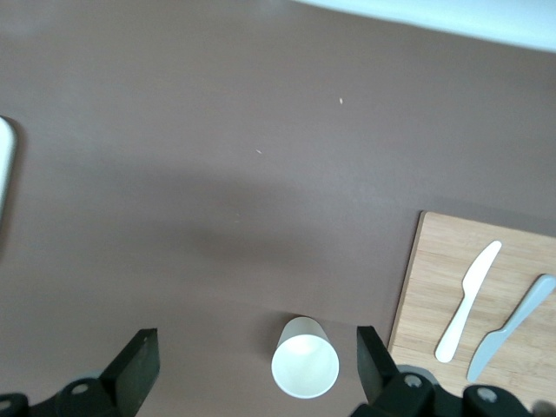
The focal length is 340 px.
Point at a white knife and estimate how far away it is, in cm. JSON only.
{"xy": [468, 300], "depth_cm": 43.3}
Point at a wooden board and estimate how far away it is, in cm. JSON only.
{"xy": [444, 261], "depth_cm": 43.3}
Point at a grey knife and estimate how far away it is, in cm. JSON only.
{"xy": [512, 325], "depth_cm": 43.2}
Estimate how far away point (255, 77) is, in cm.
44.2
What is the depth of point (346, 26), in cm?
43.4
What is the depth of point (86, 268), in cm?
46.5
